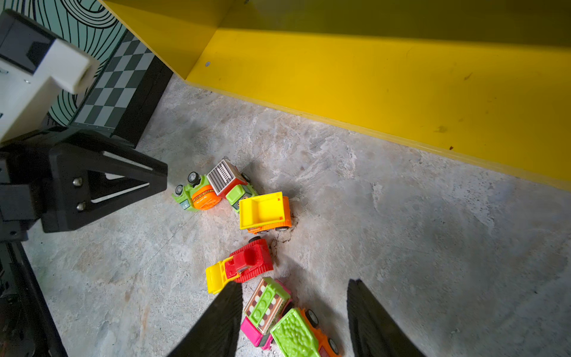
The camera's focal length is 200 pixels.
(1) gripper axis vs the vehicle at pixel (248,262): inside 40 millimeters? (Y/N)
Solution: N
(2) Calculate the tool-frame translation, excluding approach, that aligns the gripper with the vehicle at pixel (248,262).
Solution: 36 millimeters to the left, then 51 millimeters down
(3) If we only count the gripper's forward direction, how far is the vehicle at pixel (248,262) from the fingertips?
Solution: 60 millimeters
